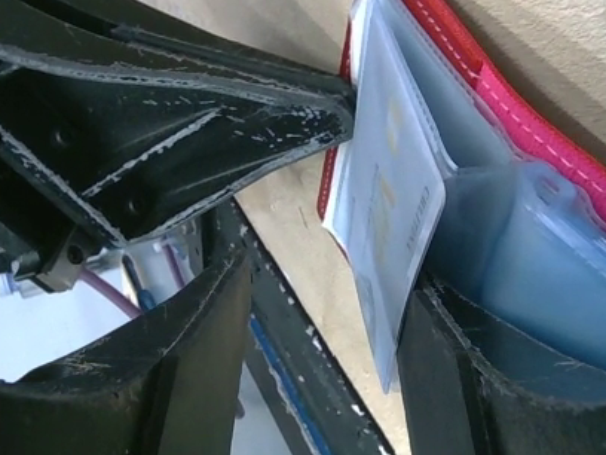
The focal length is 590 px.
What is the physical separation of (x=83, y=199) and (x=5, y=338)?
2.939m

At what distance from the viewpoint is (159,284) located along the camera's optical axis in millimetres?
616

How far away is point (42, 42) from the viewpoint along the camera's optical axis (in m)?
0.138

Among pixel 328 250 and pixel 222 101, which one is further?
pixel 328 250

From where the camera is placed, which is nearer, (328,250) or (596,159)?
(596,159)

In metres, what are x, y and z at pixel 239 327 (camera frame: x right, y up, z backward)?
(-0.014, -0.023, -0.137)

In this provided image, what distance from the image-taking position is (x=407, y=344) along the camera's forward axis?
0.400 ft

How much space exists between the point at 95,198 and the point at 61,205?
0.034ft

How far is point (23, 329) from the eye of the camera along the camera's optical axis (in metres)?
2.782

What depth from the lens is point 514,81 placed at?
0.112m

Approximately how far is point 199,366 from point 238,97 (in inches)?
3.14

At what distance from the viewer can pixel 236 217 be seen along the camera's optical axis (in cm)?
30.7

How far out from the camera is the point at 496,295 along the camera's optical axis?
0.370 ft

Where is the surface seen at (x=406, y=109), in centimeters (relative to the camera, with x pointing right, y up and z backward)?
(2.1, 2.4, -11.9)

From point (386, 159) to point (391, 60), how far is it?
0.023m

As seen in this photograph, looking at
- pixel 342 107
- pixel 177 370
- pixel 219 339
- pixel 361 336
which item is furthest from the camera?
pixel 361 336

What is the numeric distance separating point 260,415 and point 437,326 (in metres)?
0.309

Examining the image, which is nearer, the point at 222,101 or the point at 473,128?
the point at 473,128

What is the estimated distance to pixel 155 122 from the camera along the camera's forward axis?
161 mm

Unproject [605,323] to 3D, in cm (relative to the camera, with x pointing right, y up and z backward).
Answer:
(4.8, -1.5, -9.2)

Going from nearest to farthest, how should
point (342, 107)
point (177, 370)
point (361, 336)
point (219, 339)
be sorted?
point (177, 370)
point (219, 339)
point (342, 107)
point (361, 336)

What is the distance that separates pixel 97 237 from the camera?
180 millimetres
